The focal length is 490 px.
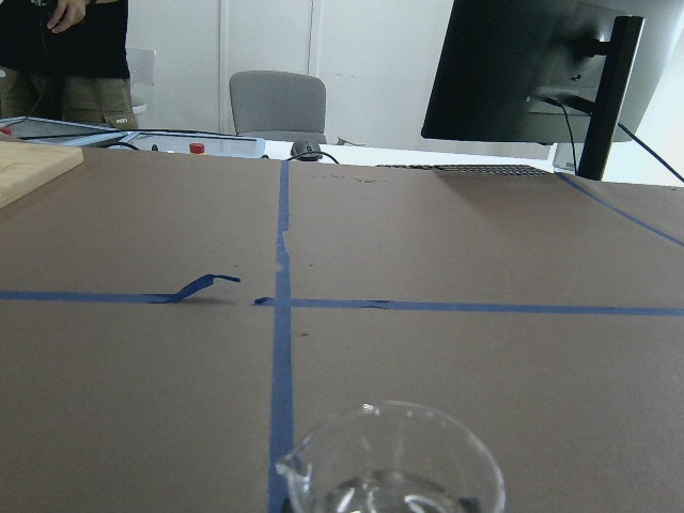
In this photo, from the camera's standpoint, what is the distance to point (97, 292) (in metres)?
0.306

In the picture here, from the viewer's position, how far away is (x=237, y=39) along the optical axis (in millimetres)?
2341

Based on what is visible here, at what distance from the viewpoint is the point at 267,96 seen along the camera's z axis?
2.099 metres

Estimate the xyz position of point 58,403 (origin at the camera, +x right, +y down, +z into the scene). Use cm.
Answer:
(-12.4, 6.5, 21.5)

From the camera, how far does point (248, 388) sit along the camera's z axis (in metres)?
0.236

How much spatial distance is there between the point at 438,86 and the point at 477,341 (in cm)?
51.6

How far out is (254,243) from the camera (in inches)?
15.86

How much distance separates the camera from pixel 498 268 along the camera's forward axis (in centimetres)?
40.1

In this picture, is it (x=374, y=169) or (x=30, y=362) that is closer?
(x=30, y=362)

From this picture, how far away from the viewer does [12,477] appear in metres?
0.178

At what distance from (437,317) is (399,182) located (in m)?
0.346

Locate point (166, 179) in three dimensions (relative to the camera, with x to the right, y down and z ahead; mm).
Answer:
(-195, -84, 545)

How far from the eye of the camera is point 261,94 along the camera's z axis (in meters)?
2.084

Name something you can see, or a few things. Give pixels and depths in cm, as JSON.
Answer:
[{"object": "chair", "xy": [277, 108], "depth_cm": 213.5}, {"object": "monitor", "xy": [534, 65], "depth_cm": 75.9}]

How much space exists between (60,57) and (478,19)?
4.230 ft

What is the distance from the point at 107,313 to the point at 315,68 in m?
2.351

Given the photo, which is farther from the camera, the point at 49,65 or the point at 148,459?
the point at 49,65

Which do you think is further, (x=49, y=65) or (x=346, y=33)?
(x=346, y=33)
